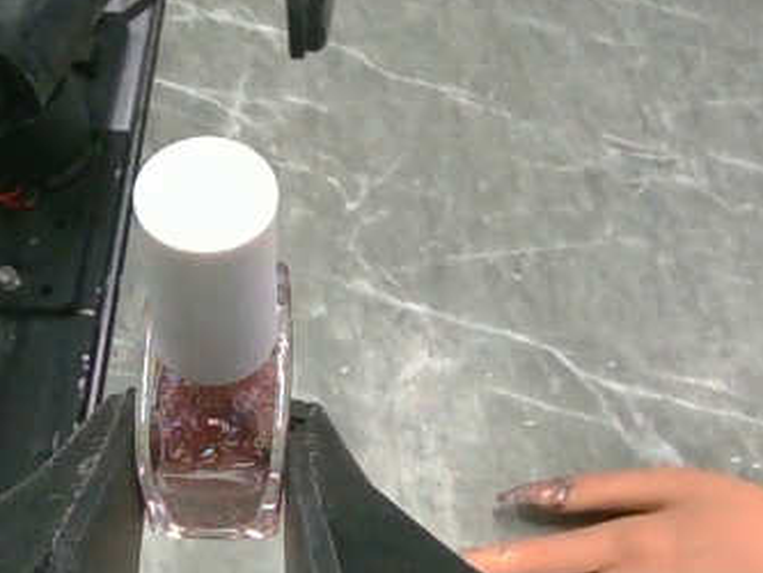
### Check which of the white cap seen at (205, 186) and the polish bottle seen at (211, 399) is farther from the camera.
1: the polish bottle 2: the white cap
1

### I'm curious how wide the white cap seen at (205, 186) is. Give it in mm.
14mm.

